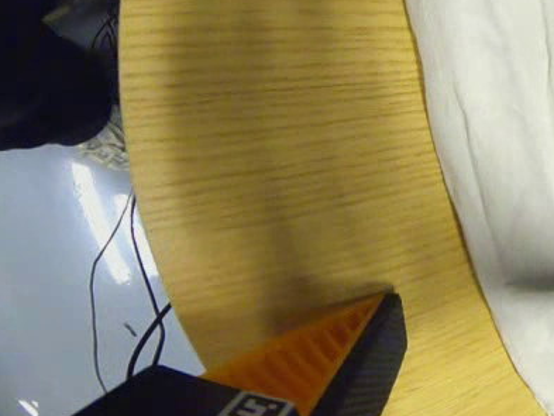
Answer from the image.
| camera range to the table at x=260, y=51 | 139 mm |
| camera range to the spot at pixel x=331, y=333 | 135 mm |
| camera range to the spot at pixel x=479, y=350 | 177 mm |
